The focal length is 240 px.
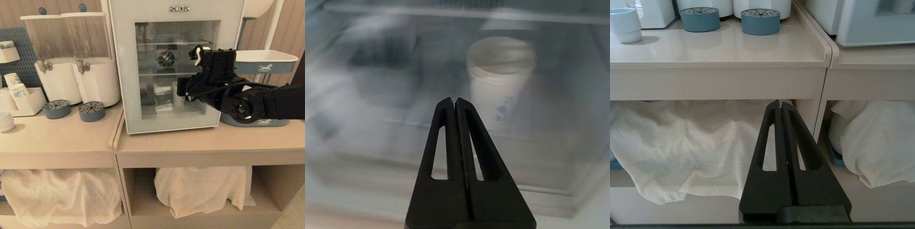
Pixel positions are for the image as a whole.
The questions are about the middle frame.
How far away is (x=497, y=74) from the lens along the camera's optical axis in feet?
0.86

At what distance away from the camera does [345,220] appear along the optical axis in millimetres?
296

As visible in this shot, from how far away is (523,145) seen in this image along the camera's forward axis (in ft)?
1.08

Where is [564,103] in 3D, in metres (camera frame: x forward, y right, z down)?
(0.338, 0.143, -0.015)

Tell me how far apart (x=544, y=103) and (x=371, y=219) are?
0.28 meters

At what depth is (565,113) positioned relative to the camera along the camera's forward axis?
1.085ft

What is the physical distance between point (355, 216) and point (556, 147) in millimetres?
277

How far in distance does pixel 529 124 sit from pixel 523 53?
102 millimetres

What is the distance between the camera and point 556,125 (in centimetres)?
33.0

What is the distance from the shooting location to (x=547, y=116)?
340 millimetres

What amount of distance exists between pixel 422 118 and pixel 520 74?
155mm

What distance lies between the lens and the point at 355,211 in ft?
1.00

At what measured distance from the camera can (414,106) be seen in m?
0.36

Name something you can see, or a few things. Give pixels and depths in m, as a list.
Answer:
- tall plain white paper cup (498,81): 0.268 m

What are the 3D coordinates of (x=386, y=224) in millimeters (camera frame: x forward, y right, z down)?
(295, -91, 140)
